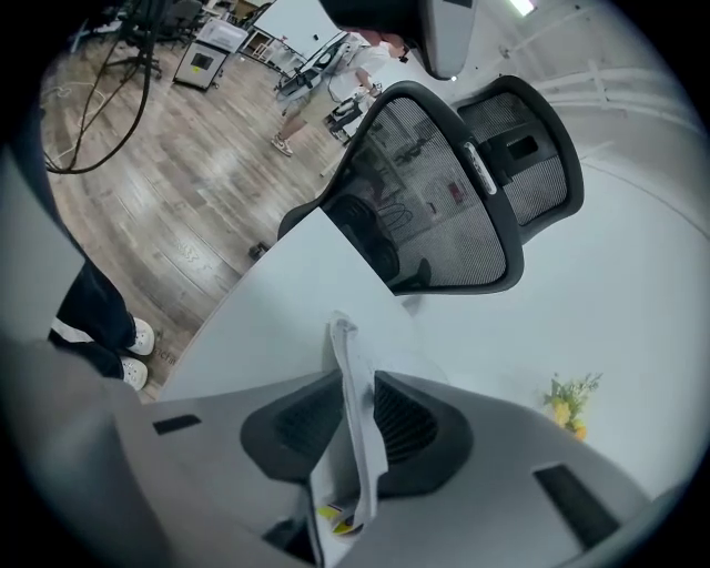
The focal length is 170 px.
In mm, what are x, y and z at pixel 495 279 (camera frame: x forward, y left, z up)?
(319, -314, 17)

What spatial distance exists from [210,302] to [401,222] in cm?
90.7

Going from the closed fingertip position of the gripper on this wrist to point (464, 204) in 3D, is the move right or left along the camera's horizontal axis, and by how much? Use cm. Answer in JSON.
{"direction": "right", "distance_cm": 21.4}

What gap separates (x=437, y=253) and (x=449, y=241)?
46 millimetres

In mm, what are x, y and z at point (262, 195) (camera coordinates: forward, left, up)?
(1090, 721, 690)

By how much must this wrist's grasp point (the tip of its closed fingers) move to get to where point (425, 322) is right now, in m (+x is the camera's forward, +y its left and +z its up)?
(0.590, -0.305, -0.104)

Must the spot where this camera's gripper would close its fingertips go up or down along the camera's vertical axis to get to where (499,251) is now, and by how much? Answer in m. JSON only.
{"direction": "up", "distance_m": 0.124}

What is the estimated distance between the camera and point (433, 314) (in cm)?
69.6

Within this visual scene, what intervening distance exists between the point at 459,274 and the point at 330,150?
291.5 centimetres

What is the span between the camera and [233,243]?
84.3cm

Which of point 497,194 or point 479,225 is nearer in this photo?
point 497,194

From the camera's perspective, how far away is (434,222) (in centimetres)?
34.3

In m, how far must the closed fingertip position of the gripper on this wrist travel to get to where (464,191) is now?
0.345

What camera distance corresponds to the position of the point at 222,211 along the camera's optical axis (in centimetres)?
81.4

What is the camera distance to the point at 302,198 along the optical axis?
1.442m

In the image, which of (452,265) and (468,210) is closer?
(468,210)

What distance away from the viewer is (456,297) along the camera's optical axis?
670mm

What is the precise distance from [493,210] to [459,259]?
13.7 cm

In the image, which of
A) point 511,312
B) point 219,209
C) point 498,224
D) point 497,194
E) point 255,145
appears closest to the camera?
point 497,194

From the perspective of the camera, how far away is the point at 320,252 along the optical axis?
0.169 meters

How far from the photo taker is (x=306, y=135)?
6.017 feet

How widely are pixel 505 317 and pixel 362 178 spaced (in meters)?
0.640

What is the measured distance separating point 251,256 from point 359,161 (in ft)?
2.836

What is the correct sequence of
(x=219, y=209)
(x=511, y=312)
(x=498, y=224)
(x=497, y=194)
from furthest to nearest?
1. (x=219, y=209)
2. (x=511, y=312)
3. (x=498, y=224)
4. (x=497, y=194)

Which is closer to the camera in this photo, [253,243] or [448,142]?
[448,142]

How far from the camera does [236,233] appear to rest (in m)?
0.872

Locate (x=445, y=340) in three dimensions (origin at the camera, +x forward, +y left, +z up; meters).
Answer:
(0.578, -0.334, -0.203)
